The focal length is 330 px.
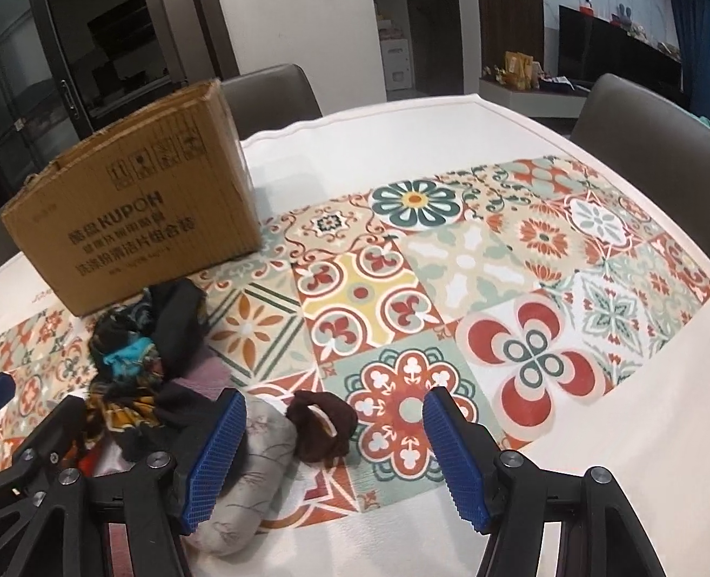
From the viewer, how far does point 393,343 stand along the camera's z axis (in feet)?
0.717

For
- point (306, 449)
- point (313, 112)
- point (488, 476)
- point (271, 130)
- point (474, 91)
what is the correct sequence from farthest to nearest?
point (474, 91) > point (313, 112) > point (271, 130) > point (306, 449) > point (488, 476)

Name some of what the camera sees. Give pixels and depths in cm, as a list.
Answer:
- brown scrunchie (322, 430): 17.9 cm

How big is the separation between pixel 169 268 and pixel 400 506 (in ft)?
0.890

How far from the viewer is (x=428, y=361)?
0.673 feet

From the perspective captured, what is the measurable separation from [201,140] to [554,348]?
0.956 ft

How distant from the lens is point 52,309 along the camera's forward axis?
0.974 feet

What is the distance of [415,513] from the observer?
144 mm

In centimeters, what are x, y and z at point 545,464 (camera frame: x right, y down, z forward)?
(11.1, 9.8, 14.8)

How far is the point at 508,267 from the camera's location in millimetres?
253

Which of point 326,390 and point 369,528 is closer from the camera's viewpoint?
point 369,528

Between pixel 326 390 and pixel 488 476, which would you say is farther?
pixel 326 390

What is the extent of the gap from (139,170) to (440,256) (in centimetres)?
25.2

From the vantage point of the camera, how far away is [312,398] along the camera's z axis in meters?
0.170

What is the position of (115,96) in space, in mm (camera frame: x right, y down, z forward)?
(-2382, -2012, 2313)

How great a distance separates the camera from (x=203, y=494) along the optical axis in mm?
70

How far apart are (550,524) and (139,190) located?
359 mm

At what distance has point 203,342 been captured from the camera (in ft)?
0.727
